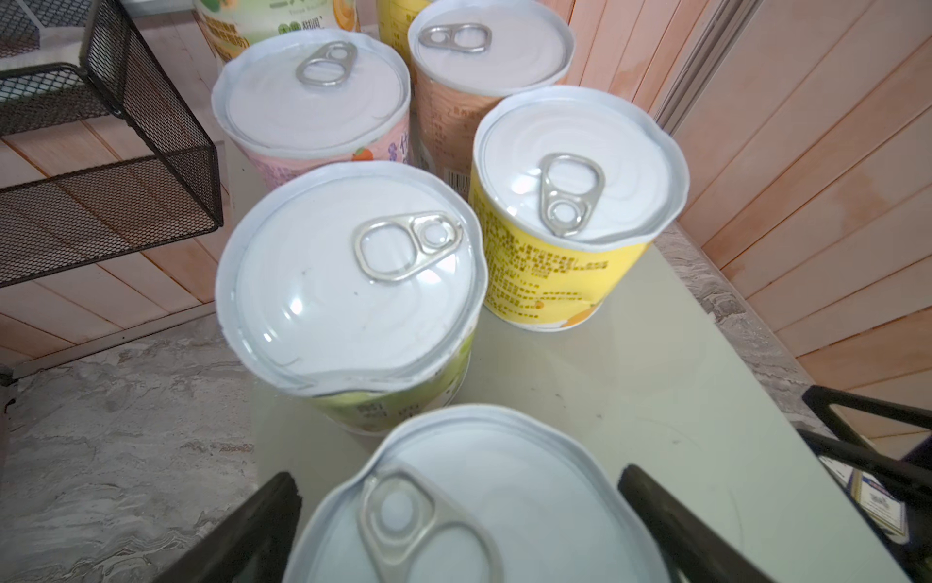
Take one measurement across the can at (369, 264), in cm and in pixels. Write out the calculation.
Physical span ≈ 7.4 cm
Endpoints: (299, 396), (420, 170)
Apparent span = √((420 − 299)² + (396 − 170)²) = 256 px
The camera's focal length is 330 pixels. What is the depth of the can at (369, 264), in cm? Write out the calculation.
Depth = focal length × physical span ÷ apparent span = 330 × 7.4 ÷ 256 = 9.5 cm
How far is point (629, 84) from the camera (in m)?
0.567
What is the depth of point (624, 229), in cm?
10.6
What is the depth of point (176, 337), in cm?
51.1
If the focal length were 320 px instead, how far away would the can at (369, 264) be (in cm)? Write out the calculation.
Depth = focal length × physical span ÷ apparent span = 320 × 7.4 ÷ 256 = 9.2 cm
